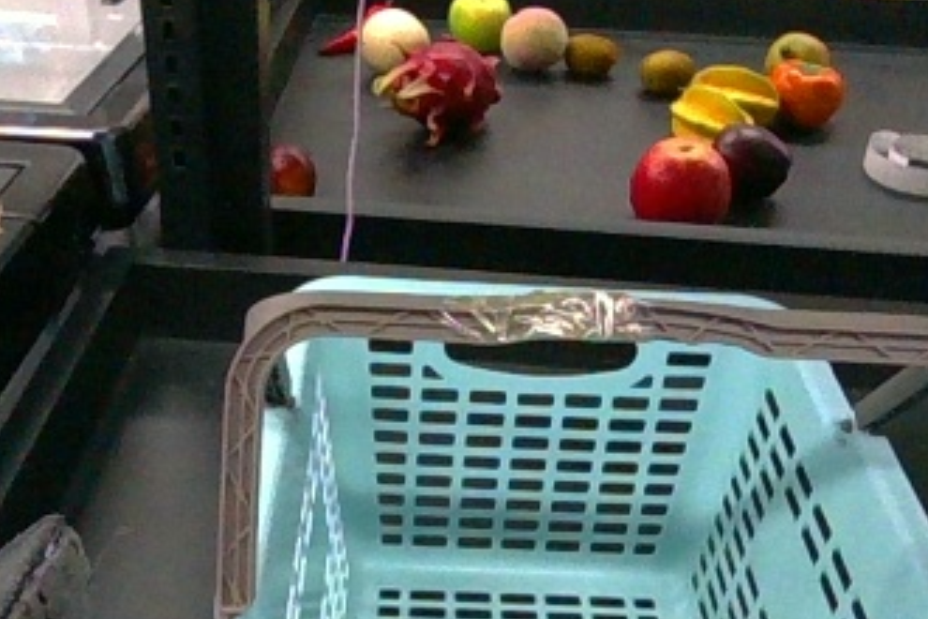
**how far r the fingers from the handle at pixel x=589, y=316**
About 11.5in

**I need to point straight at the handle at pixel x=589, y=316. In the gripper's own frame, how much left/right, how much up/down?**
Right 2.0in, down 4.8in

